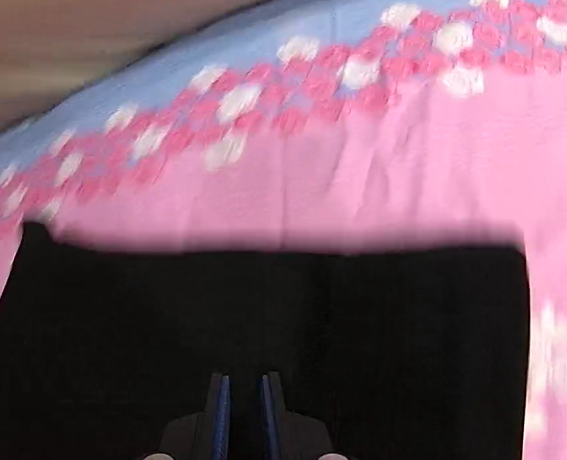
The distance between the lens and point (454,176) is 25 centimeters.
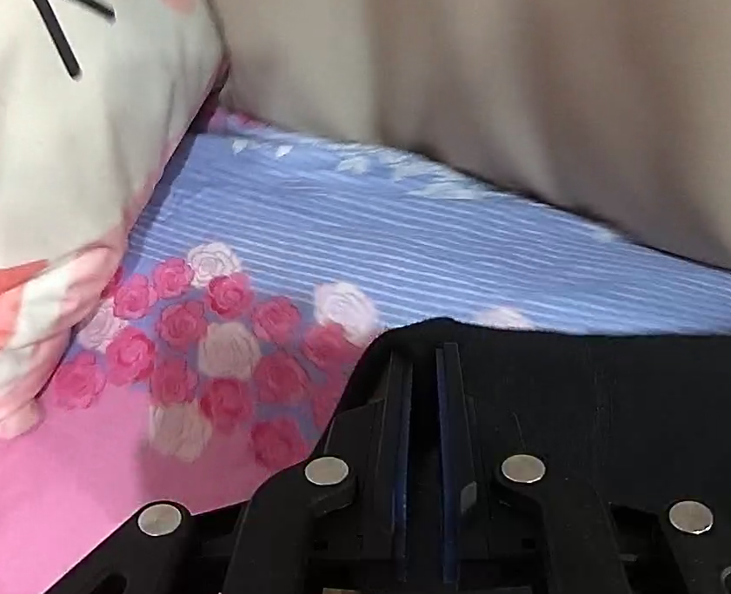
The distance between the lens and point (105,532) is 24 centimeters.
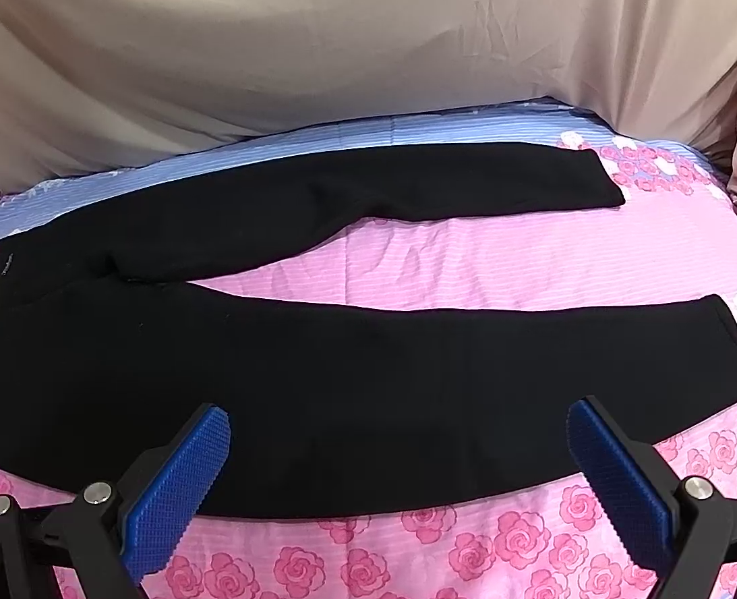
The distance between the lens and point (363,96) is 47 centimeters.
